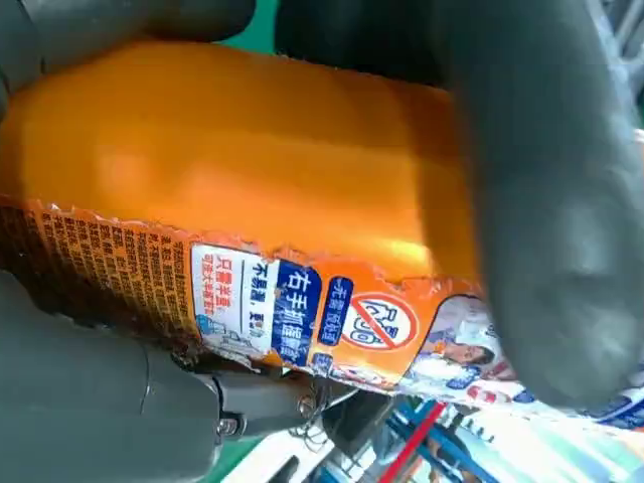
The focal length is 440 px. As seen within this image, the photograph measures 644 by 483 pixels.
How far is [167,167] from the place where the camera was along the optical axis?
0.074 meters

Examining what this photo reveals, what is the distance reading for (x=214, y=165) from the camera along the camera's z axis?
0.075 metres

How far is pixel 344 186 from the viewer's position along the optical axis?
0.244 feet

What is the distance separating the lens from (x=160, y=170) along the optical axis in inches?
2.93
